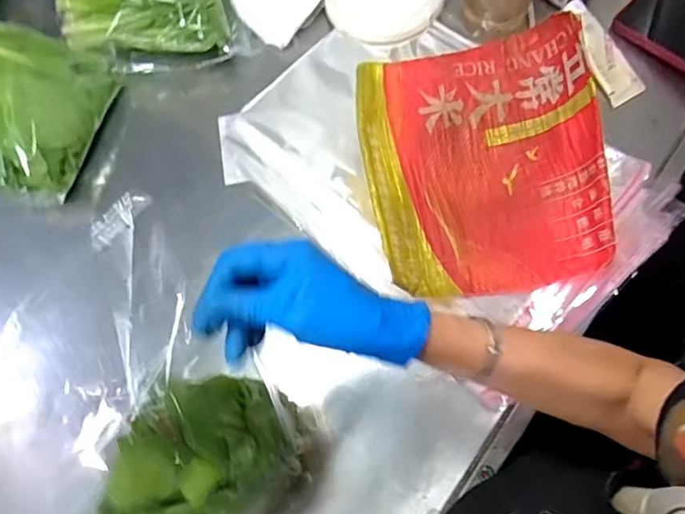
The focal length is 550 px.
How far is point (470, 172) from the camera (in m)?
0.555
